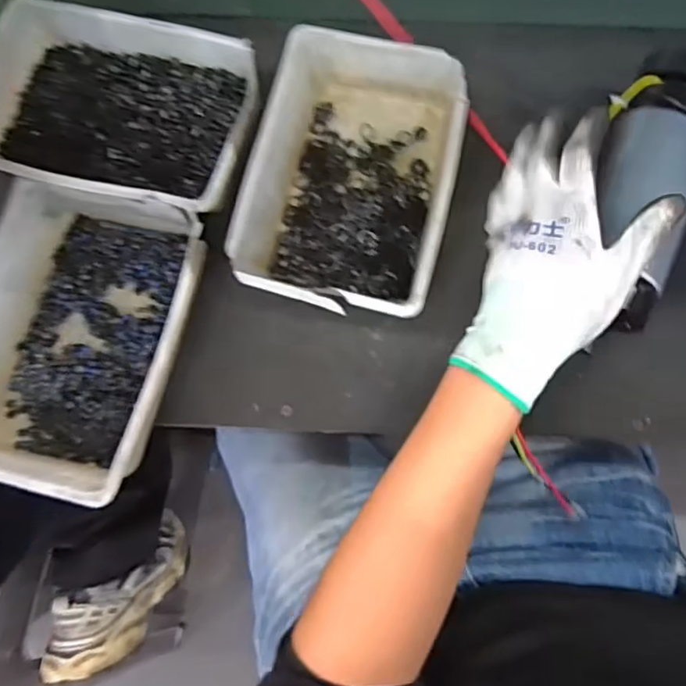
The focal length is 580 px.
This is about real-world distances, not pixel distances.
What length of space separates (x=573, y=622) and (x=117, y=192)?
44.7 cm

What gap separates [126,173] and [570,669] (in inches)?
19.04

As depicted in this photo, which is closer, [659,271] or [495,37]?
[659,271]

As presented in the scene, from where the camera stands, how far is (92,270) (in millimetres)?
493

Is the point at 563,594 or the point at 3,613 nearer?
the point at 563,594

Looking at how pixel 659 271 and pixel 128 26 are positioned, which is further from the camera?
pixel 128 26

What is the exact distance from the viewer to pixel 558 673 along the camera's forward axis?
1.252ft

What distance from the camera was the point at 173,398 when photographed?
465mm

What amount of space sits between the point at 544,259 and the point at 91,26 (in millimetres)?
421

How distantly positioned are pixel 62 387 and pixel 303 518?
0.254 m

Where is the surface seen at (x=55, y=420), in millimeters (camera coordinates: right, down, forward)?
(-200, 51, 478)

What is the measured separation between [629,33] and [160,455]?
2.572 feet

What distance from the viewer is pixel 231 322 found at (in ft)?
1.535

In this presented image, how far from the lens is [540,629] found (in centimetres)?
41.4

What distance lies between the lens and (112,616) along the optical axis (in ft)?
2.781

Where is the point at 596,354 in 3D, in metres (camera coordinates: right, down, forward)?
(0.192, 0.007, 0.414)

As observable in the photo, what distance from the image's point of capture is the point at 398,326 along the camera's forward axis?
17.50 inches

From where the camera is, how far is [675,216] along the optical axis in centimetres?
31.7

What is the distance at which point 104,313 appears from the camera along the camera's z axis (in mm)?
487

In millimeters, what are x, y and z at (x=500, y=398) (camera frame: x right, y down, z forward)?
(94, 31, 334)

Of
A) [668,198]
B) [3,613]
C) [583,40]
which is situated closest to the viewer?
[668,198]

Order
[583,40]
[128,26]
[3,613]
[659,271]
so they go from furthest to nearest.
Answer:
[3,613]
[128,26]
[583,40]
[659,271]

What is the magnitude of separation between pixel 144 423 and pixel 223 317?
9.3cm
